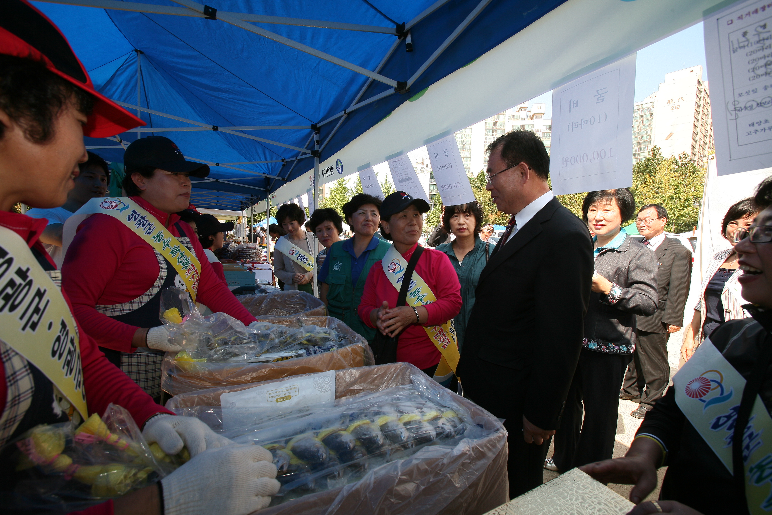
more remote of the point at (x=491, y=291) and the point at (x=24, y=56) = point at (x=491, y=291)
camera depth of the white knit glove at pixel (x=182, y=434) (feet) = 2.6
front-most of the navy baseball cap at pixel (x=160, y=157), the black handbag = navy baseball cap
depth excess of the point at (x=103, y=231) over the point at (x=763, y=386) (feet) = 1.2
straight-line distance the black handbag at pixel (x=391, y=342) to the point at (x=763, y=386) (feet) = 3.6
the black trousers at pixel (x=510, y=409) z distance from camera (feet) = 4.1
